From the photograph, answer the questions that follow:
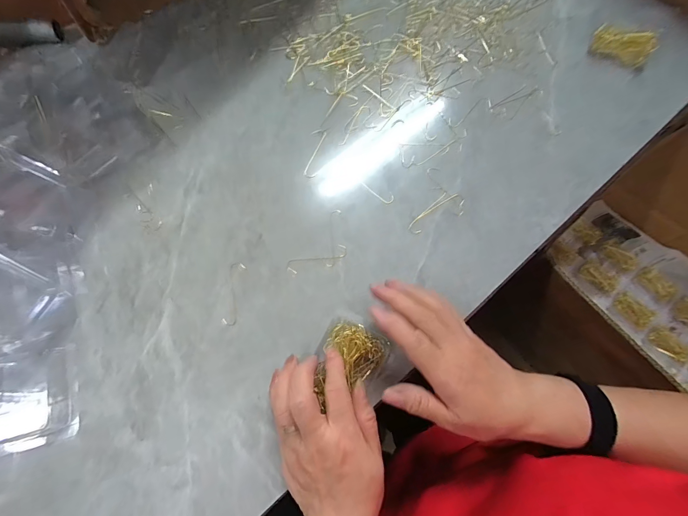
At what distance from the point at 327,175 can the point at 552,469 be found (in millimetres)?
332

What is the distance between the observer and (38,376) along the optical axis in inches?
12.38

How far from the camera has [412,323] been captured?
0.277 meters

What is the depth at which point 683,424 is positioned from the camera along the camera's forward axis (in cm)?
27.1

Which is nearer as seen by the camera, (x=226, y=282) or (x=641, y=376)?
(x=226, y=282)

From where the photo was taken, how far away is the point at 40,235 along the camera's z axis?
1.118 feet

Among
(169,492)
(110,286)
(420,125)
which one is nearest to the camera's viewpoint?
(169,492)

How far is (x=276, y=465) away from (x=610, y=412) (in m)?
0.280

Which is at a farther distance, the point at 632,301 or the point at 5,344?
the point at 632,301

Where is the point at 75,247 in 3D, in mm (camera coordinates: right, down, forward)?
(-271, -11, 346)

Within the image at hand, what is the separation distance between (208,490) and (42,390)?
18.0 cm

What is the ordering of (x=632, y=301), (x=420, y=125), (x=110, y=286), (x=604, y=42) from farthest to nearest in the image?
1. (x=632, y=301)
2. (x=604, y=42)
3. (x=420, y=125)
4. (x=110, y=286)

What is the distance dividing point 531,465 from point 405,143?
333mm

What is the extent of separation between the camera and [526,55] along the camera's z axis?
0.448m

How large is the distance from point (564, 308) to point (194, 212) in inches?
18.79

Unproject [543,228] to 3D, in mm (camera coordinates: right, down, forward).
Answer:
(216, -32, 369)

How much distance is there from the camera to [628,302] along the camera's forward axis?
2.183ft

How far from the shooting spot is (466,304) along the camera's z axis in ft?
1.119

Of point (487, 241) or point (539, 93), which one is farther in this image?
point (539, 93)

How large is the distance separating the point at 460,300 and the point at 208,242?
265mm

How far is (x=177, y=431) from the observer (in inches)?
11.89

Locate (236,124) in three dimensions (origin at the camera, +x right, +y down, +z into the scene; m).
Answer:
(-0.127, -0.158, 0.405)

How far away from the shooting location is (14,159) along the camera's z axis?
1.194 ft
